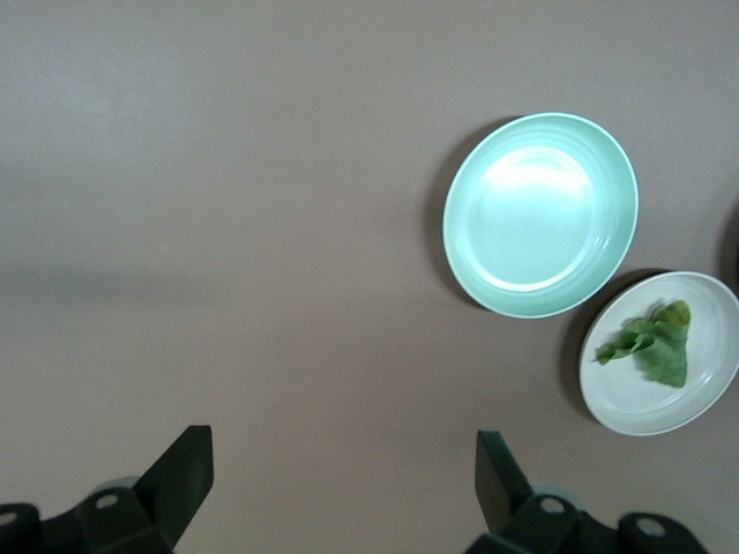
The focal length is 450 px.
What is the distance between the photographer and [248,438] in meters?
0.48

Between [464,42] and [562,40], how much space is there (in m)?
0.09

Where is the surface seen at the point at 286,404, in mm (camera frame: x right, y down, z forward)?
(-91, 130, 475)

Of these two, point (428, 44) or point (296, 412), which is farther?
point (296, 412)

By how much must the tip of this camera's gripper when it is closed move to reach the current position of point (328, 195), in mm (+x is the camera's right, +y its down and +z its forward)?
(-32, -143, 257)

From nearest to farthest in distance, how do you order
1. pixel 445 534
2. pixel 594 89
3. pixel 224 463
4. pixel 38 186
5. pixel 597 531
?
pixel 597 531
pixel 38 186
pixel 594 89
pixel 224 463
pixel 445 534

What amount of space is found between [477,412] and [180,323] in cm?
33.4

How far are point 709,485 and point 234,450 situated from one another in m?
0.61

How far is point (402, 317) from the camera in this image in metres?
0.47

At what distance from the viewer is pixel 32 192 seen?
1.267 feet

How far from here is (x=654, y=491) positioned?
0.58m

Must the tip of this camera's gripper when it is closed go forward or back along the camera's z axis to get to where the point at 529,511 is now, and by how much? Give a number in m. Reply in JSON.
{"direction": "back", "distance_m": 0.061}

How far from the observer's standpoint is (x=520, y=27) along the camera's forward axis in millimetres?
402

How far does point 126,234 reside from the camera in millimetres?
406

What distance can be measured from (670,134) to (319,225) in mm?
365

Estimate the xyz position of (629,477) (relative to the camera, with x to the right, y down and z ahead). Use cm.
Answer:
(32.9, 25.0, 56.8)

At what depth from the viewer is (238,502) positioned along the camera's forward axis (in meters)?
0.50

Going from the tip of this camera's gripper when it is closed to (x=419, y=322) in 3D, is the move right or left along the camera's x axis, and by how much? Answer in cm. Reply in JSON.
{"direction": "right", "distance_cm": 5.9}

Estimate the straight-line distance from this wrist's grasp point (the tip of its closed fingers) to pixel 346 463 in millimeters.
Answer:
370

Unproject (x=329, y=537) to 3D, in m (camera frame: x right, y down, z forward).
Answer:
(-0.052, 0.304, 0.530)

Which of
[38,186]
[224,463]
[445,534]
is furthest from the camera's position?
[445,534]

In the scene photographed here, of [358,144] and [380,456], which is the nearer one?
[358,144]

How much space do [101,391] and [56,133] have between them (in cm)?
24.5

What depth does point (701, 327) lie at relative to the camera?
511 millimetres

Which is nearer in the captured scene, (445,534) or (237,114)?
(237,114)

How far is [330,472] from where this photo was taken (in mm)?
505
